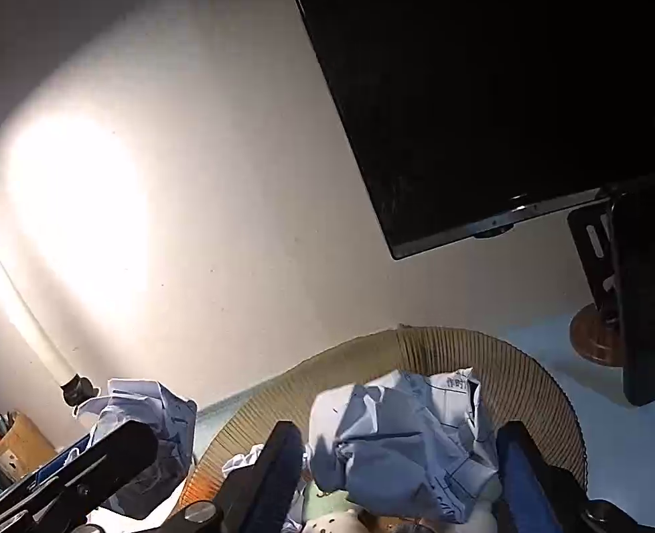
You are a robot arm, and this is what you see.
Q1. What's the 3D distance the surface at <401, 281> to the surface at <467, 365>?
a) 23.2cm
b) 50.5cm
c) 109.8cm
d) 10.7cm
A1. d) 10.7cm

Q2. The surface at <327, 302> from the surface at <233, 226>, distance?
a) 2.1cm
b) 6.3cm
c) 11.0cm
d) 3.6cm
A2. c) 11.0cm

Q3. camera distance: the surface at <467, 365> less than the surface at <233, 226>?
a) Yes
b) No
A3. a) Yes

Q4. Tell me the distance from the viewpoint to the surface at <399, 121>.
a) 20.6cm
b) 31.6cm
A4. a) 20.6cm

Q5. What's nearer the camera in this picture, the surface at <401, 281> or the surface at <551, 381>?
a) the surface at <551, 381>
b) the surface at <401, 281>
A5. a) the surface at <551, 381>

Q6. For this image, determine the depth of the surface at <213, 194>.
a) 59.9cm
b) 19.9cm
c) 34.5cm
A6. c) 34.5cm

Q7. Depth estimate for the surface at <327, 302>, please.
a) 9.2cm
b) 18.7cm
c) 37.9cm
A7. c) 37.9cm

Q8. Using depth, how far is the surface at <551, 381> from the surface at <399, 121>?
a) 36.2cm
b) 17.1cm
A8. b) 17.1cm

